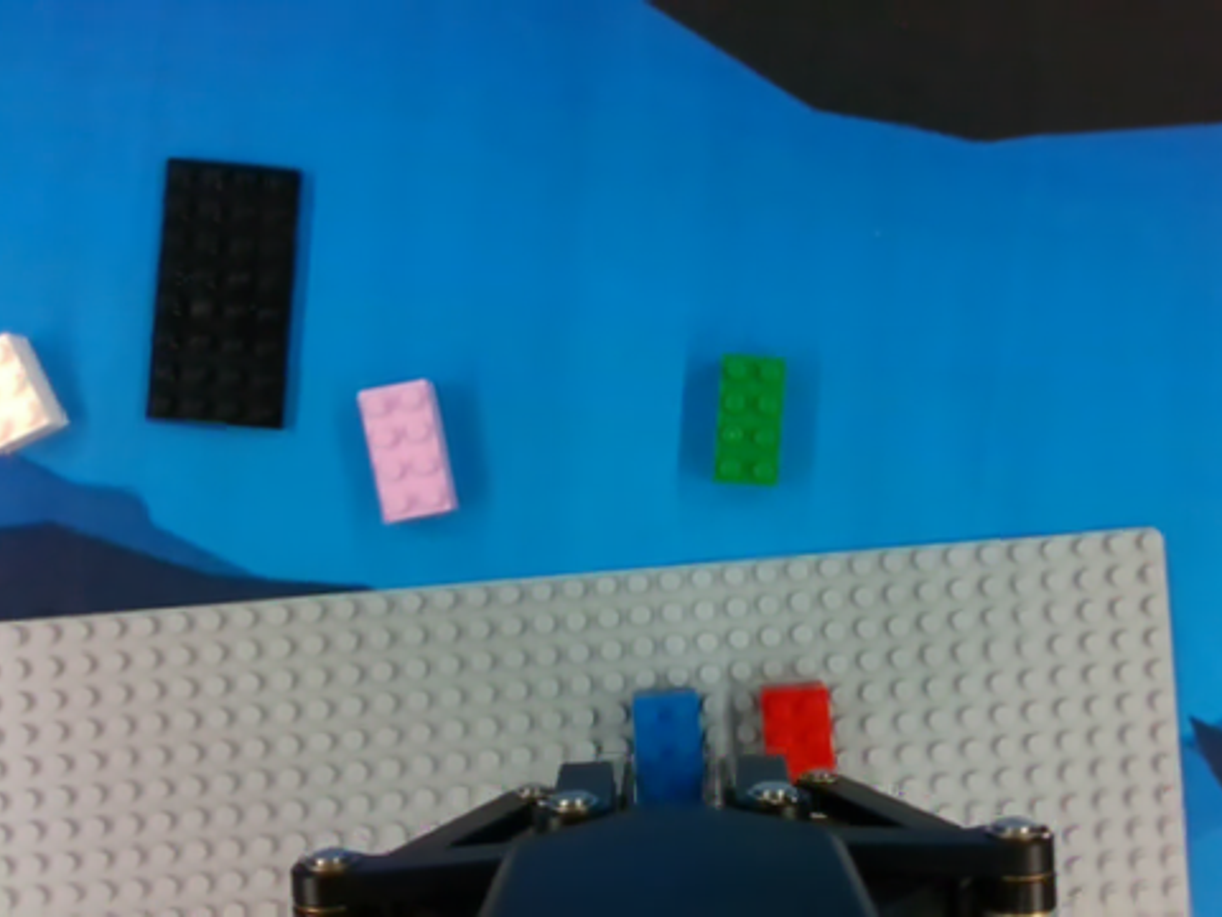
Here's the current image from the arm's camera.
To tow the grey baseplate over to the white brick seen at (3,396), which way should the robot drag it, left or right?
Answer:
left
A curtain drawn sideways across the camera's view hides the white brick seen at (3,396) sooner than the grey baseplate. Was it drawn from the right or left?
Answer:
left
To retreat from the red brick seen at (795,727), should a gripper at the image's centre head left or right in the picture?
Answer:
left
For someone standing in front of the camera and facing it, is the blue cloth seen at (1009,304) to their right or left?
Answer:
left
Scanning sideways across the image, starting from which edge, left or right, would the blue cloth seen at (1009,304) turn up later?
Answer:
left
